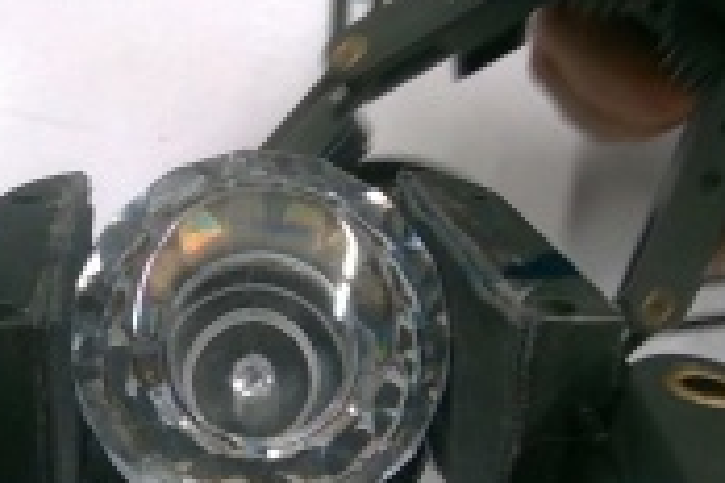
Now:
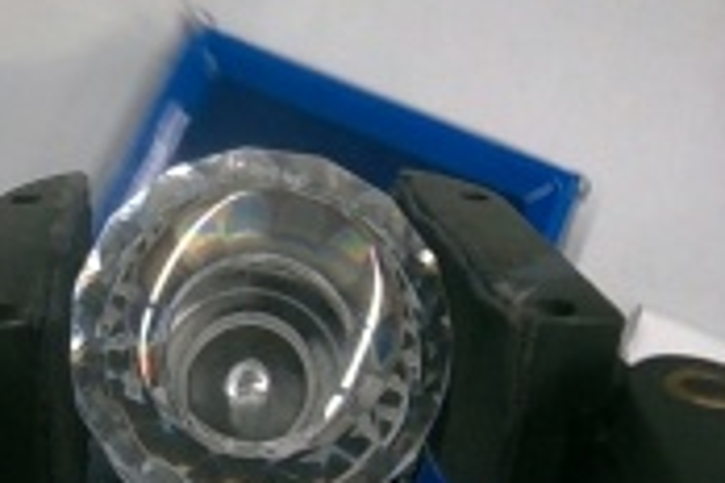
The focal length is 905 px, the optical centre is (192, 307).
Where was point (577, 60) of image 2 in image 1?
[129, 193]
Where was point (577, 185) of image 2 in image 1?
hidden
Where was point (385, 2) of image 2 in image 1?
out of view
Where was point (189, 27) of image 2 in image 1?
out of view
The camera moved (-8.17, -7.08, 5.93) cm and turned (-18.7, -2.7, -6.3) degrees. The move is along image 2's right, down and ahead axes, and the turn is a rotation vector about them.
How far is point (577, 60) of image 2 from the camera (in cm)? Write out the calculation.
In image 1: (129, 193)
Lens distortion: small
With the camera's turn undone = (129, 193) rotated by (18.7, 2.7, 6.3) degrees = (199, -136)
Disparity in x = 199 - 577 = -378 px
Pixels from centre = 199 - 192 = 7 px
Depth = (focal length × move right - pixels from centre × move ahead) / disparity = (905 × (-8.17) - 7 × 5.93) / (-378) = (-7393.85 - 41.51) / (-378) = -7435.36 / (-378) = 19.7 cm
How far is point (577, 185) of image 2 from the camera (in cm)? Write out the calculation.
In image 1: hidden, so can't triangulate
Depth ≈ 17.3 cm
